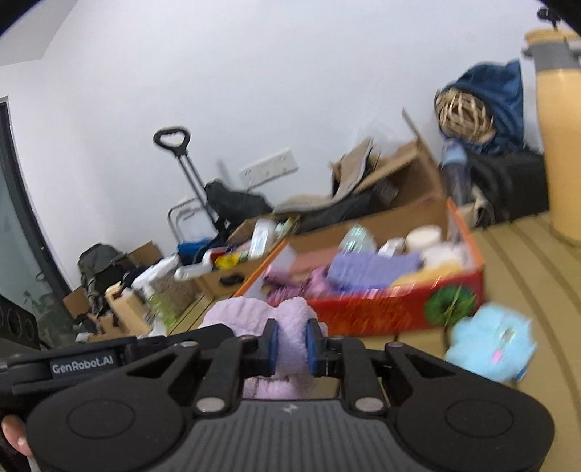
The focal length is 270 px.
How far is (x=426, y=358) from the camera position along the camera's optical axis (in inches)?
2.88

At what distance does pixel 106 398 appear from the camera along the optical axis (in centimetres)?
4.9

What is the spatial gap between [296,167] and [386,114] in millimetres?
408

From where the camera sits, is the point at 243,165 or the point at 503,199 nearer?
the point at 503,199

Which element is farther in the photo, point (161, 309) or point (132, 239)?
point (132, 239)

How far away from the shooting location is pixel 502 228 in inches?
13.98

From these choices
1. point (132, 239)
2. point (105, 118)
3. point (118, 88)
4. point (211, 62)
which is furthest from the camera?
point (132, 239)

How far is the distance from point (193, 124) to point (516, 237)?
1223mm

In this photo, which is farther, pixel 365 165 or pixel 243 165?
pixel 243 165

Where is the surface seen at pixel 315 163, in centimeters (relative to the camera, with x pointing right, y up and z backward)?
(8.9, 38.3, -99.2)

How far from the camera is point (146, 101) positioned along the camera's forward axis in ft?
3.353

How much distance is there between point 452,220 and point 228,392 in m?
0.395

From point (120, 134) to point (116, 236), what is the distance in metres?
0.675

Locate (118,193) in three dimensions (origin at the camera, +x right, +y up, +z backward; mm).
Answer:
(-1045, 413, -1340)

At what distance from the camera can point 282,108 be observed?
0.915m

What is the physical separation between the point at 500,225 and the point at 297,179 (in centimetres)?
80.7

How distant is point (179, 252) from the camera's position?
4.024ft

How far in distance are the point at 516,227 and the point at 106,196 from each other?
1903 millimetres

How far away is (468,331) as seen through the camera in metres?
0.202

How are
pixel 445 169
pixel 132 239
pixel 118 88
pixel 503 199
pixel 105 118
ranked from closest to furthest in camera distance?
1. pixel 503 199
2. pixel 445 169
3. pixel 118 88
4. pixel 105 118
5. pixel 132 239

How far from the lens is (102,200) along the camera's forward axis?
4.592ft

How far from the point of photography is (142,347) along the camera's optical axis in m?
0.173

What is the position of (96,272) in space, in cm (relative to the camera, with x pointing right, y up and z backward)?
(-114.5, -5.6, -127.7)
